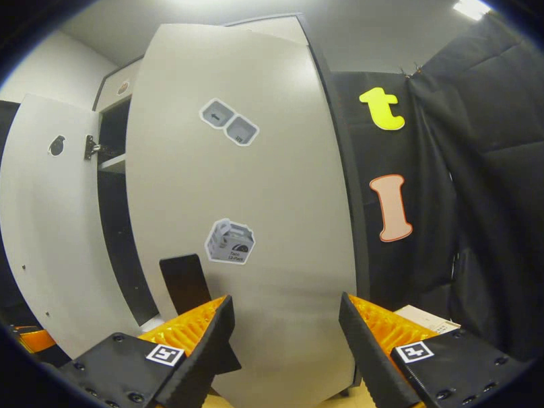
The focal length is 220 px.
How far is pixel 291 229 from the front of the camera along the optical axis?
0.251m

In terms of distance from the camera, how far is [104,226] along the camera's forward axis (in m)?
0.365

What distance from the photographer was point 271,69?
0.256 meters

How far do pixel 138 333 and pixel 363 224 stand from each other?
21.67 inches

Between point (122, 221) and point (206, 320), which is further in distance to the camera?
point (122, 221)

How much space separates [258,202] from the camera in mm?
248

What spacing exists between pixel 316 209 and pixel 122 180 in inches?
19.24

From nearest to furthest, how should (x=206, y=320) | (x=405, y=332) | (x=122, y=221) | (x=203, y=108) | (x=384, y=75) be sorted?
(x=405, y=332)
(x=206, y=320)
(x=203, y=108)
(x=122, y=221)
(x=384, y=75)

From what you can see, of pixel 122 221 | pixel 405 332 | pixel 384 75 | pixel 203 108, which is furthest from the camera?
pixel 384 75

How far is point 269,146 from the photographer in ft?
0.823

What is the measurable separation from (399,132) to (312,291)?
87.2 cm

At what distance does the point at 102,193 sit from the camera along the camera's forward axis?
0.371 m

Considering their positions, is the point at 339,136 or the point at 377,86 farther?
the point at 377,86

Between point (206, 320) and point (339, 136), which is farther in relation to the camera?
point (339, 136)

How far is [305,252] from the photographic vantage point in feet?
0.824

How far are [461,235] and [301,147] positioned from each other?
89.3 cm

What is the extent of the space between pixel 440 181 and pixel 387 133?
1.089 ft

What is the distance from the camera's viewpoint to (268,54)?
25.7 cm

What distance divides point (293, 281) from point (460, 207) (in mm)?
851

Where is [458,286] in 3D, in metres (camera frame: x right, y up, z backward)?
(0.814, -0.408, -0.594)

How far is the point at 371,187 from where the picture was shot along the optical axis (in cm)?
76.1

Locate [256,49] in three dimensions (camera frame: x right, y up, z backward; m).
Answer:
(-0.030, 0.281, -0.256)

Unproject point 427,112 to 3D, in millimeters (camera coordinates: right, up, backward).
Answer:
(704, 488, -703)
